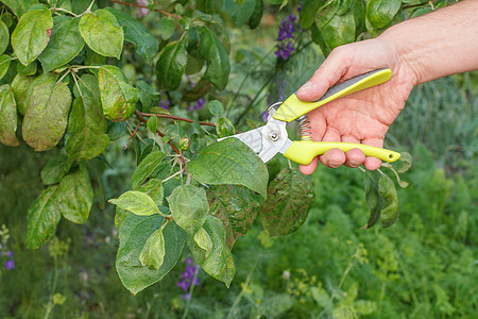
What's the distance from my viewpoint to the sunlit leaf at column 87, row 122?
65.6 centimeters
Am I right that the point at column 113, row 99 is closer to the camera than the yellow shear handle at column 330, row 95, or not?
Yes
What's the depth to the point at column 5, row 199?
105.7 centimeters
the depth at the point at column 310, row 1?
76.6 centimeters
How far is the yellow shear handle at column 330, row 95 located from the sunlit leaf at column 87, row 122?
25.8 centimeters
